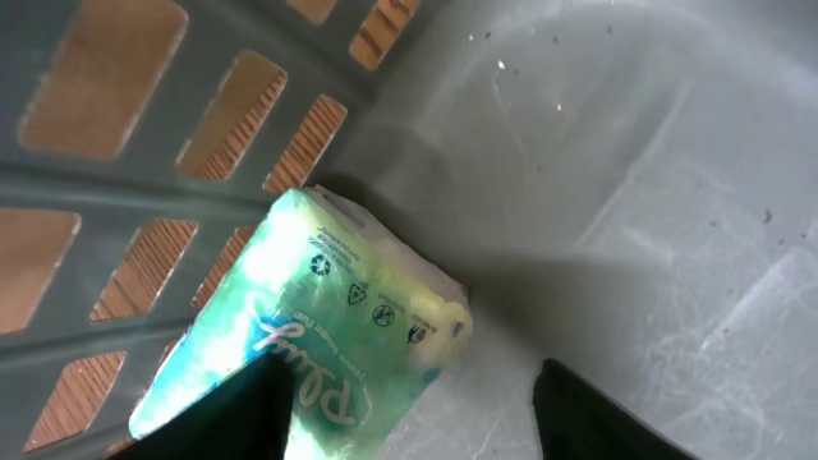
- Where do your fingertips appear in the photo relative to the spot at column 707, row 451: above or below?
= above
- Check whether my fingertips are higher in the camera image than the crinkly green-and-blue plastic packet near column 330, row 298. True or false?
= false
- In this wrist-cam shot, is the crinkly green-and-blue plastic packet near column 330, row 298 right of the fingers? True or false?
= false
